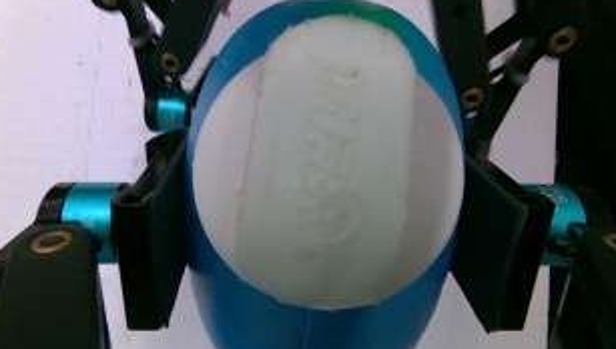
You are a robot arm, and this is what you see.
**Give a pixel on the cap, and its distance along the optical axis in centimetres. Not visible? Then just say "missing".**
330,171, 6.8 cm

**whats closer to the camera the spot at 426,283 or the spot at 89,117**
spot at 426,283

